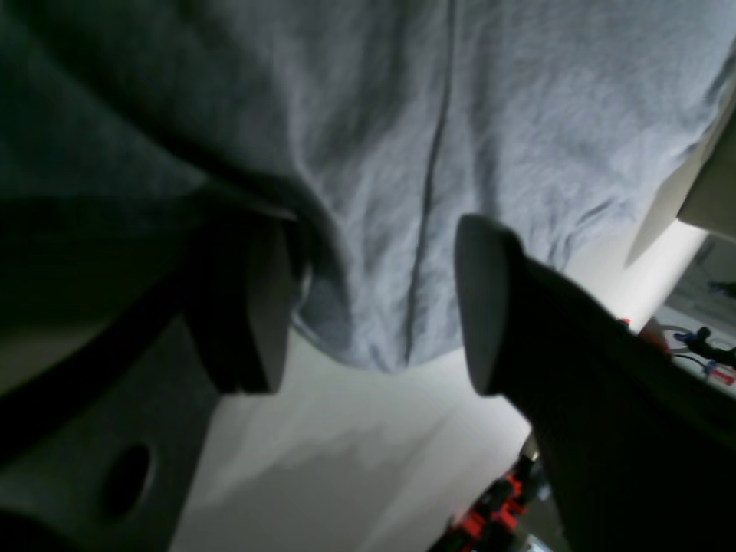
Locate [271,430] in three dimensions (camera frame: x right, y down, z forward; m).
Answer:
(-0.035, 0.055, 0.151)

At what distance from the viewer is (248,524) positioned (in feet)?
0.582

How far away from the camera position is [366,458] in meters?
0.222

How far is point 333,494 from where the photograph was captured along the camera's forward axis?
22.0 centimetres

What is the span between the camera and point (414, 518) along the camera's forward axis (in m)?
0.366

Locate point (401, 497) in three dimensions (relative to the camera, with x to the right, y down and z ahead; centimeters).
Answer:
(2.4, 16.1, 30.3)

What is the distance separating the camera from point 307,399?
0.155 m

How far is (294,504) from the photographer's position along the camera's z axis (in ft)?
0.640

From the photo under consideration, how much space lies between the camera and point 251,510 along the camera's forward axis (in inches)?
6.82

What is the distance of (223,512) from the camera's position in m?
0.159

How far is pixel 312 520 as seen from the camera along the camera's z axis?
0.720 feet
